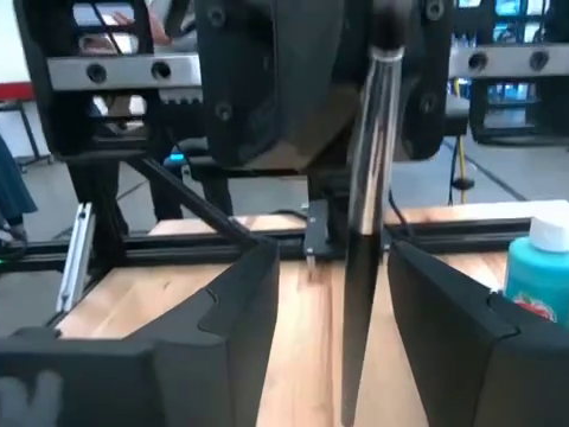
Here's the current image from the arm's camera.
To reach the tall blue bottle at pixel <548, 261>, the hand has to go right.
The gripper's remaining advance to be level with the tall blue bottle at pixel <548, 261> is 5.0 in.
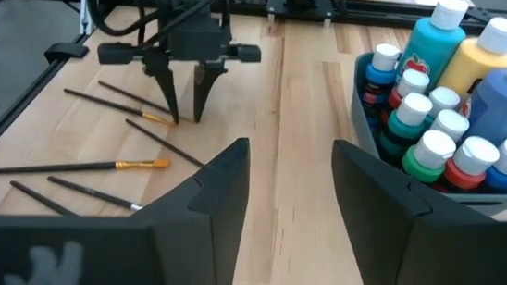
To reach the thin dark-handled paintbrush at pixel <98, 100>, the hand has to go left.
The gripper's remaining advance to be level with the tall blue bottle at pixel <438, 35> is 8.4 in.
